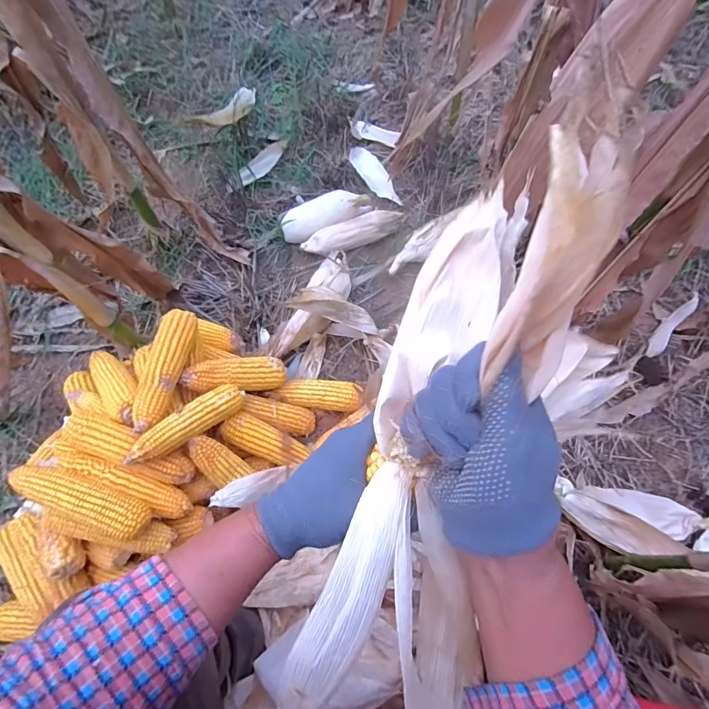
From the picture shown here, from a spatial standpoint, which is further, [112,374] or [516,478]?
[112,374]

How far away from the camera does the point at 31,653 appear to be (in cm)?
23.7

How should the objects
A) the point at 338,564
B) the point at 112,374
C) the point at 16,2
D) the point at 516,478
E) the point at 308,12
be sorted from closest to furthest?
the point at 516,478 → the point at 338,564 → the point at 16,2 → the point at 112,374 → the point at 308,12

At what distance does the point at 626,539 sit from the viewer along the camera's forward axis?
2.289 feet

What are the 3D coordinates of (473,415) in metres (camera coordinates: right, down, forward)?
(0.067, 0.034, 0.228)

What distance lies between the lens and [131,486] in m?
0.635

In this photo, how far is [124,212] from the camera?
3.441ft

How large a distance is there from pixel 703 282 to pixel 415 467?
42.61 inches

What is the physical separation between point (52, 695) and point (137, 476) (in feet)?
1.489

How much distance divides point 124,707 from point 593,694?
0.862ft

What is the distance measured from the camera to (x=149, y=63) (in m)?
1.329

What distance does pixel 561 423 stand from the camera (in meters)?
0.341

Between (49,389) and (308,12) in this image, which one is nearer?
(49,389)

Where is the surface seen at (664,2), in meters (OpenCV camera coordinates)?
(0.225, -0.256, 0.295)

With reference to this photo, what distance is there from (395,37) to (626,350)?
1.250 m

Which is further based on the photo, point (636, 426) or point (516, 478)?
point (636, 426)

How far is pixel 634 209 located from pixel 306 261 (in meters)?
0.716

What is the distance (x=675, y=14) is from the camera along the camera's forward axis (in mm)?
278

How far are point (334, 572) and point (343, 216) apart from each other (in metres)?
0.904

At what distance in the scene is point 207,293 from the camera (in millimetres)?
943

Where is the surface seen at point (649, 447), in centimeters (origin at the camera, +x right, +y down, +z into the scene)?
(58.6, 18.4, 80.4)

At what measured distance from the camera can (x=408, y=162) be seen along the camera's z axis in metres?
1.090

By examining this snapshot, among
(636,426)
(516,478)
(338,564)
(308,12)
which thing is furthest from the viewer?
(308,12)
